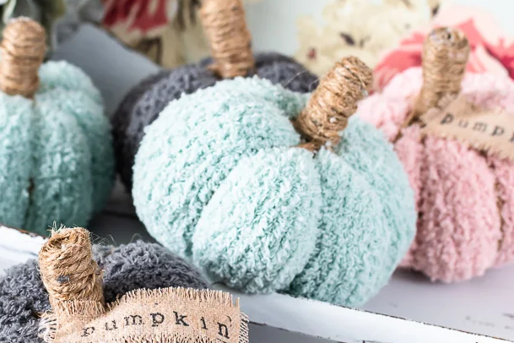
Operator: Check whether the distance from the camera to the aqua knit pumpkin at (277, 188) is below 38 in. Answer yes or no.
Robot: Yes.
Operator: Please compare the spot at (486, 282) and the burlap tag at (152, 324) and say which is nearer to the camera.
Robot: The burlap tag at (152, 324).
Operator: How far does the camera sit from the spot at (295, 336) in inches?
Robot: 18.6 in.
Operator: camera to the spot at (57, 11) distance pls
(in inches)
Robot: 25.7 in.
Operator: i need the depth for the spot at (22, 282)
(in inches)
Robot: 17.3 in.
